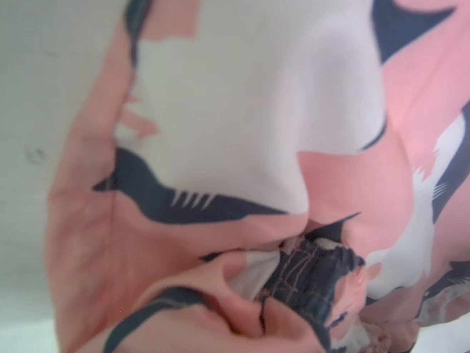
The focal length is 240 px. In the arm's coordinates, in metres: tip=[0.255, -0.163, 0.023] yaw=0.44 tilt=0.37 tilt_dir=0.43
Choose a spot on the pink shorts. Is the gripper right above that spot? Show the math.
Pink shorts: pixel (466, 119)
Where the gripper would land: (238, 292)
Offset right in the image ≈ 0.103 m
Offset up in the image ≈ 0.063 m
Image right, in the arm's axes = (cos(yaw), sin(yaw)) = (cos(0.44), sin(0.44)) = (0.905, 0.426)
Image up, in the arm's axes = (-sin(yaw), cos(yaw)) = (-0.426, 0.905)
Move = offset right × image right + offset up × image up = 0.103 × (0.905, 0.426) + 0.063 × (-0.426, 0.905) = (0.066, 0.101) m
Target = tip + move = (0.255, -0.163) + (0.066, 0.101) = (0.321, -0.062) m
Distance to move = √(0.066² + 0.101²) = 0.121 m
Lined up (within 0.02 m)? 0.121 ≥ 0.02, so no
